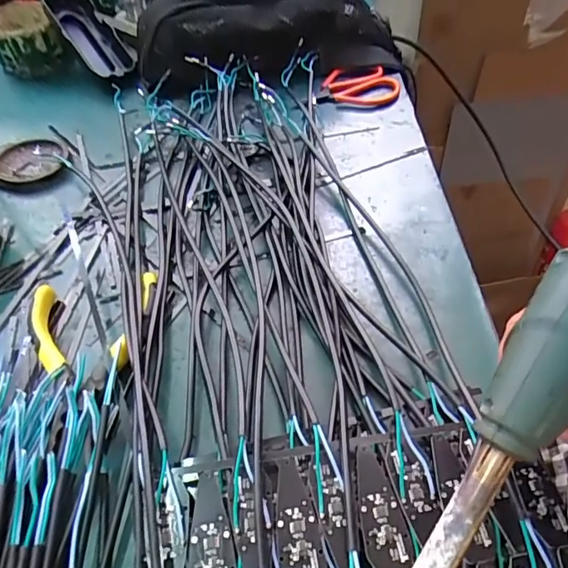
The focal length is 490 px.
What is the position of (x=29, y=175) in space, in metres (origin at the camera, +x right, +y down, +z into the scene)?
(-0.230, -0.096, 0.466)

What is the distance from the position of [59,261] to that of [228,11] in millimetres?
294

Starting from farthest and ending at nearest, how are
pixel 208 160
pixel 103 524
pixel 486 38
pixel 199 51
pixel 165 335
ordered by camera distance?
pixel 486 38, pixel 199 51, pixel 208 160, pixel 165 335, pixel 103 524

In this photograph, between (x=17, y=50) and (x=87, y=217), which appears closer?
(x=87, y=217)

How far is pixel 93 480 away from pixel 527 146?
2.826 ft

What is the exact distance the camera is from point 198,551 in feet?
0.77

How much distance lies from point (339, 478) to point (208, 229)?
0.785 ft

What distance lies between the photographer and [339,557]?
0.23 m

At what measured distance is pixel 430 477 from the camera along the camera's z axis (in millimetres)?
251

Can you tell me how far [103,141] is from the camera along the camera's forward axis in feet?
1.63

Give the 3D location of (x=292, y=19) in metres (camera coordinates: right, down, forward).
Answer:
(0.010, -0.266, 0.524)

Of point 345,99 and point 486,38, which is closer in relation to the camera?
point 345,99

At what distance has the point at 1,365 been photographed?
1.104 feet

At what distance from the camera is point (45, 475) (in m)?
0.27

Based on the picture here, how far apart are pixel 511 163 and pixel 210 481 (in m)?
0.83

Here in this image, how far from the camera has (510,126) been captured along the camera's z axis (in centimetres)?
81.5

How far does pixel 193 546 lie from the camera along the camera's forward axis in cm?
23.6

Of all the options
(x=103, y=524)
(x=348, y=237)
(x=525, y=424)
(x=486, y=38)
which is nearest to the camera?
(x=525, y=424)

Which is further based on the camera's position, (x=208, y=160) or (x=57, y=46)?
(x=57, y=46)

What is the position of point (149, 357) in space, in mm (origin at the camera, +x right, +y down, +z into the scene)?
(-88, 50, 324)

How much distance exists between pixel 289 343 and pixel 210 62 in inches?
12.92

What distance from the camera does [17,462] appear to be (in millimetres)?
268

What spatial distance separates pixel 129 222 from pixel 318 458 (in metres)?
0.27
